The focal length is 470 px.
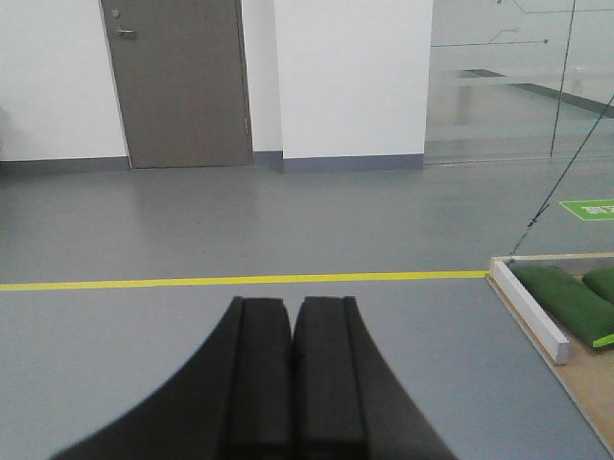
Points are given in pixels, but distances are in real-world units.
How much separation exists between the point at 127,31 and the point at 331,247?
213.1 centimetres

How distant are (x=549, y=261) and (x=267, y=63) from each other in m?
2.200

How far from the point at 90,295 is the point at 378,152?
2.041m

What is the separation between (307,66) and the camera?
3.027m

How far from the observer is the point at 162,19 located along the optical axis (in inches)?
124.49

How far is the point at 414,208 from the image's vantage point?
8.458ft

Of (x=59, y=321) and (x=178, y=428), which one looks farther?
(x=59, y=321)

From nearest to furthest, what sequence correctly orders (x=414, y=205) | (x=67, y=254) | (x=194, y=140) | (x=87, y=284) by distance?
(x=87, y=284), (x=67, y=254), (x=414, y=205), (x=194, y=140)

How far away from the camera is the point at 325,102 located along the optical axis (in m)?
3.104

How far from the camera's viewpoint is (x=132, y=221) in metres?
2.597

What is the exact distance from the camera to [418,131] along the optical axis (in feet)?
10.394

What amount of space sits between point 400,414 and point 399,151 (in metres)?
3.235

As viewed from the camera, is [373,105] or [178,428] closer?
[178,428]

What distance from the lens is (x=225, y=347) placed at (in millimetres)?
101

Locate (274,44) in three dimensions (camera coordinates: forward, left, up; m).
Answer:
(3.213, 0.139, 1.105)

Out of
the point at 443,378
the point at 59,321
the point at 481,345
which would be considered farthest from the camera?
the point at 59,321

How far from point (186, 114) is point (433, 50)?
5.667 feet

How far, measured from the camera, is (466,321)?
5.290ft

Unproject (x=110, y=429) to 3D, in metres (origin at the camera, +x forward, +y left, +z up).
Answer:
(0.082, 0.032, -0.038)

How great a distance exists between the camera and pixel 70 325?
171.0cm

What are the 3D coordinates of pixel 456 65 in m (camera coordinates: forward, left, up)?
(3.108, -1.045, 0.929)

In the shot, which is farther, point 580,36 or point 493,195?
point 580,36

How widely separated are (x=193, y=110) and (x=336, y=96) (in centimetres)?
103.2
